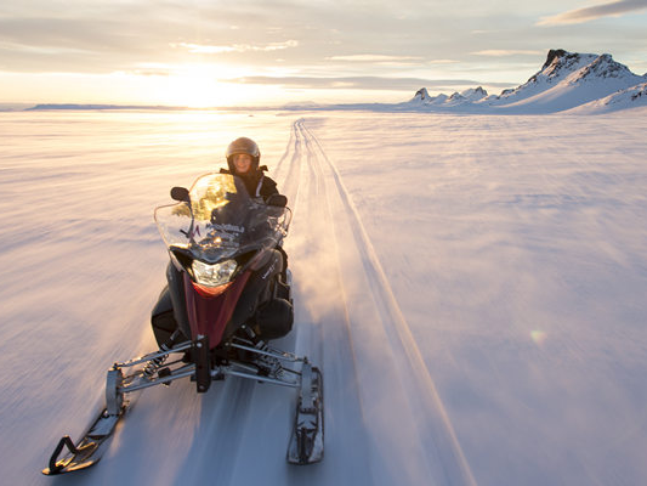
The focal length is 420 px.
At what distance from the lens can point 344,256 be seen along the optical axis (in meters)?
5.79

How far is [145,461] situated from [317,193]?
7.55 metres

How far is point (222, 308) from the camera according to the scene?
275 centimetres

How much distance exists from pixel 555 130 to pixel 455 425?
26213mm

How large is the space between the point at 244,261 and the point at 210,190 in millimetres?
818

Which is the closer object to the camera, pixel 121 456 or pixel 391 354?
pixel 121 456

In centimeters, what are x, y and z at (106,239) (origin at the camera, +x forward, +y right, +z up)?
(673, -334, 5)

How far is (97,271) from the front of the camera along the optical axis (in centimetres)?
548

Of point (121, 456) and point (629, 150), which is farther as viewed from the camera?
point (629, 150)

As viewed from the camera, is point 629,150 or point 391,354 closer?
point 391,354

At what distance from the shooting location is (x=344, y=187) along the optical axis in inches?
404

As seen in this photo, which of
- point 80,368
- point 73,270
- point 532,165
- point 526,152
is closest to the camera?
point 80,368

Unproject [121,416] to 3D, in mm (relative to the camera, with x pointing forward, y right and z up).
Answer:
(3016, -1391, -1204)

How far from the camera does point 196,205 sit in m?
3.39

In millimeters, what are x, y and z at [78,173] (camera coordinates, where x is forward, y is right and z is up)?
(13190, -7357, 2116)

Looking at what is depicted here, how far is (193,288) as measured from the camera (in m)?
2.83

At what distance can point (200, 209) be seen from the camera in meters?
3.36

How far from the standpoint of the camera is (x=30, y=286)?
5055mm

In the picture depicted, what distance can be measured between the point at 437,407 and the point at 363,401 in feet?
1.75

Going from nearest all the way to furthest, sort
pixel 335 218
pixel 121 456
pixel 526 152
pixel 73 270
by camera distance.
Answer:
pixel 121 456 → pixel 73 270 → pixel 335 218 → pixel 526 152

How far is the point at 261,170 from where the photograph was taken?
4.86 meters

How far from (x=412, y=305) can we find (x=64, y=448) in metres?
3.10

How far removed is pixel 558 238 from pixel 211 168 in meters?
10.9
